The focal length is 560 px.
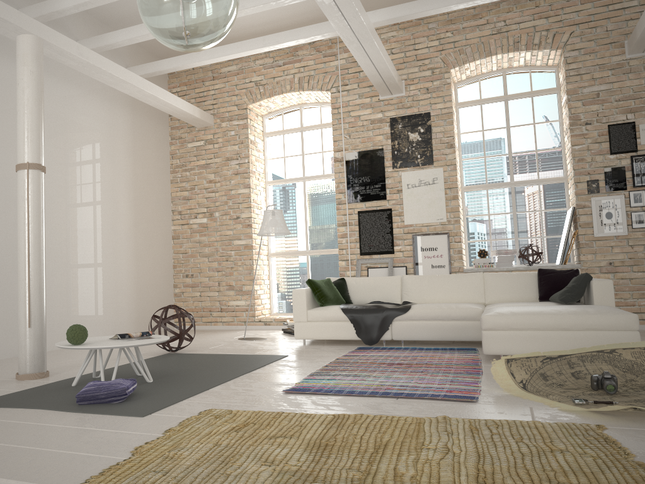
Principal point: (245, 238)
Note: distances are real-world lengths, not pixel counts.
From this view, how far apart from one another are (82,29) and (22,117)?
359 centimetres

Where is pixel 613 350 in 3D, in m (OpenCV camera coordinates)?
(2.60, 0.79, 3.96)

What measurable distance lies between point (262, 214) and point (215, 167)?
114 cm

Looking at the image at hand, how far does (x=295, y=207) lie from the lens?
9734mm

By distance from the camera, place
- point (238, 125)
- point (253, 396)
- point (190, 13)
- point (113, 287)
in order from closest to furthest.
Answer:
point (190, 13) < point (253, 396) < point (113, 287) < point (238, 125)

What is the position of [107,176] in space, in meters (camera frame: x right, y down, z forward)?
(-2.06, -0.94, 8.40)

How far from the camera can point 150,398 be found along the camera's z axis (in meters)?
3.83

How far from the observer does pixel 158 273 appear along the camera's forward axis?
9.46 m

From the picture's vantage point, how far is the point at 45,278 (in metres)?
5.07

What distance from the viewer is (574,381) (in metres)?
3.75

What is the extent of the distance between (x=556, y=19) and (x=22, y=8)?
6994mm

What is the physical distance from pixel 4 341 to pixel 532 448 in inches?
225

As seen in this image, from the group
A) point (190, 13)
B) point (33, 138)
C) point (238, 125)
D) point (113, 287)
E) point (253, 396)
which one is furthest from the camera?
point (238, 125)

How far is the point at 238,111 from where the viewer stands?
31.2ft

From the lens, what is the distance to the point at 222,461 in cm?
244

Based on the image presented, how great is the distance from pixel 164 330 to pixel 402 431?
433 centimetres

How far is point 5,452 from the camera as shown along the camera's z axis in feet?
8.93

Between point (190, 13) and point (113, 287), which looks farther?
point (113, 287)

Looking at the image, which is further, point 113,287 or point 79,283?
point 113,287

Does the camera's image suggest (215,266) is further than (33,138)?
Yes

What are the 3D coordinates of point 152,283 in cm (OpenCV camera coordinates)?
(-154, 74, 927)

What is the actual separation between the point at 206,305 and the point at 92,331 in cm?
226

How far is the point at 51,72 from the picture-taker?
7.47 m
